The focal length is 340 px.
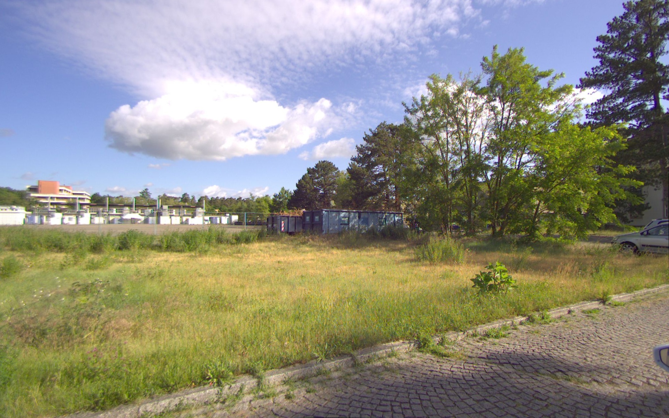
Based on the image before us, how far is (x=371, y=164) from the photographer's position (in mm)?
59692

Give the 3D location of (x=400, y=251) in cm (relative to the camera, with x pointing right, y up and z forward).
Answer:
(248, -151, 1342)

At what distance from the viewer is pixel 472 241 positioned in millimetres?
16122

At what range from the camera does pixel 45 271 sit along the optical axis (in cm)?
771

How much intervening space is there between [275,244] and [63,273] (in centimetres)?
854

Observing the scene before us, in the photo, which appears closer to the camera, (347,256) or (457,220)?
(347,256)

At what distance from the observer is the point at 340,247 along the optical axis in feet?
50.0

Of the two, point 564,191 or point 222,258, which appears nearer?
point 222,258

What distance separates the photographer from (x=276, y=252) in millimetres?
13735

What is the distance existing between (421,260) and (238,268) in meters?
5.81

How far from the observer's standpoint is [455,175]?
69.0 feet

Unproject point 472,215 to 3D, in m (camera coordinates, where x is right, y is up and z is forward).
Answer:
(7.91, -0.24, 20.09)

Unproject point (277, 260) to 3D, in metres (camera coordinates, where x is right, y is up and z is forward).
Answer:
(-2.06, -1.60, 11.79)

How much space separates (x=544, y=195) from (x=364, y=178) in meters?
47.6

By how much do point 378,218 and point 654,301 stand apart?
16.5 metres

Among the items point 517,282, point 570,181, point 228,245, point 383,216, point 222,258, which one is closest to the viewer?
point 517,282

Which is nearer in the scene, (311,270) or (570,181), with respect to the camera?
(311,270)

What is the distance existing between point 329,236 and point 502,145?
379 inches

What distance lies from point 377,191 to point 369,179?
4026mm

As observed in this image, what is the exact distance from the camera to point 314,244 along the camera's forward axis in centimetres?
1599

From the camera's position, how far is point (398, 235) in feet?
64.9

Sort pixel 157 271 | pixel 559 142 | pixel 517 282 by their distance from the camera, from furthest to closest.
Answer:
pixel 559 142, pixel 157 271, pixel 517 282

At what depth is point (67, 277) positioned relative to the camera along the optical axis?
25.7 ft
